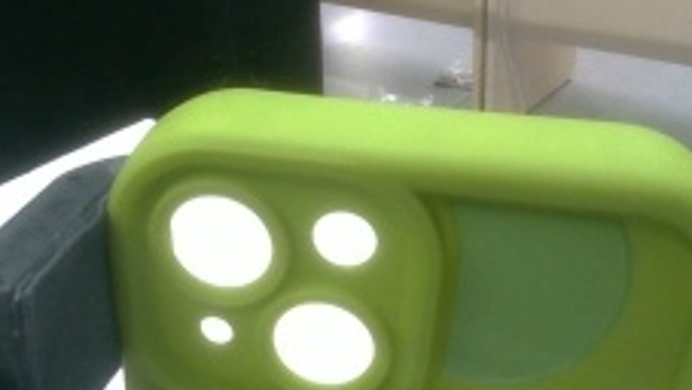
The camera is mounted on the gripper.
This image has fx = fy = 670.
<question>What's the distance from my viewpoint to the lime-green phone case at (437, 297), in centimetres? Digits only.</question>
<answer>8.0</answer>
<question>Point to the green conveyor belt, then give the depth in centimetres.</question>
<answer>Not visible.</answer>
